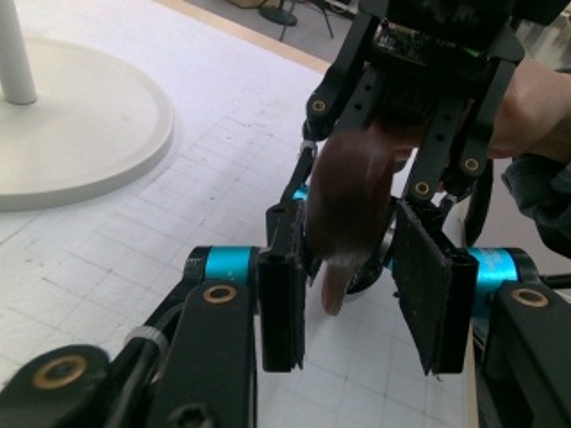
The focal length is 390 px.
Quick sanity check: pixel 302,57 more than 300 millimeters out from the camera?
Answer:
yes
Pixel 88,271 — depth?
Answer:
Around 217 millimeters.
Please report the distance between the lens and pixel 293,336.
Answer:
I'd estimate 79 millimeters.
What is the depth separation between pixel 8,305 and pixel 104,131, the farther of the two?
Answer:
That's about 95 millimeters.
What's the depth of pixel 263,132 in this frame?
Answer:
Roughly 366 millimeters.
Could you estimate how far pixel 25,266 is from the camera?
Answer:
I'd estimate 210 millimeters.
